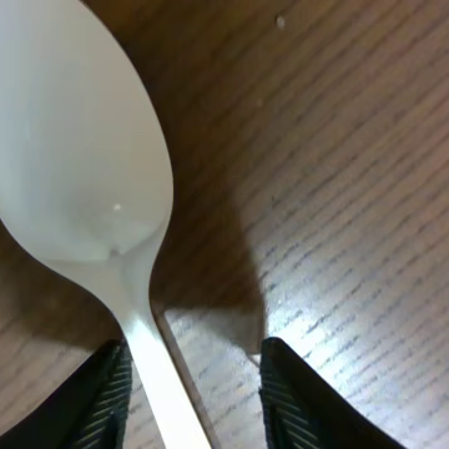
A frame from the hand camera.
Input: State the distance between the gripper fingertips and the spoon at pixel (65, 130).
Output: The spoon lies roughly 6.0 centimetres from the fingertips.
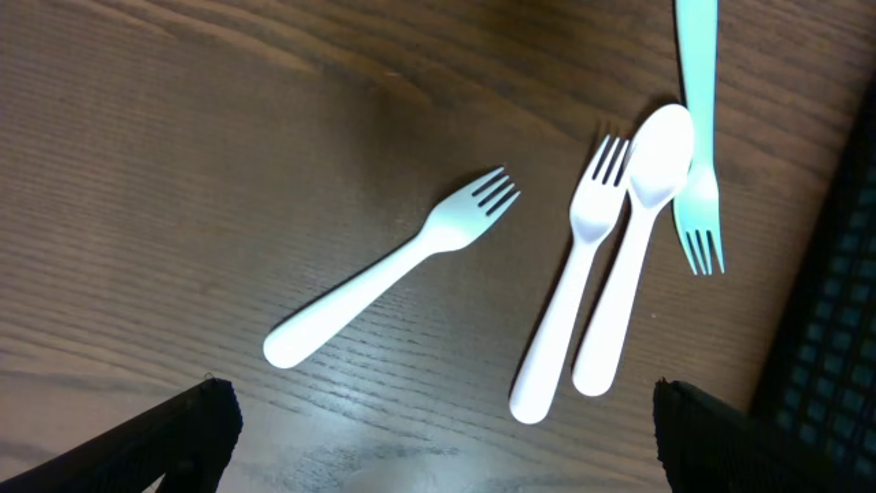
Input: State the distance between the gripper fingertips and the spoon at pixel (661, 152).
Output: The spoon at pixel (661, 152) lies roughly 19.8 centimetres from the fingertips.
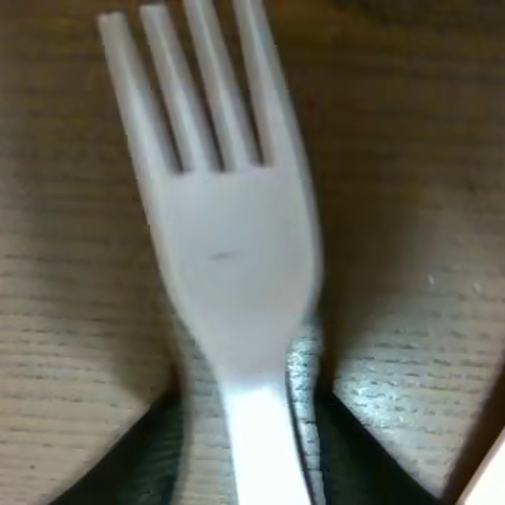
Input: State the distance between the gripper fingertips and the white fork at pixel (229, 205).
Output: The white fork at pixel (229, 205) lies roughly 4.7 centimetres from the fingertips.
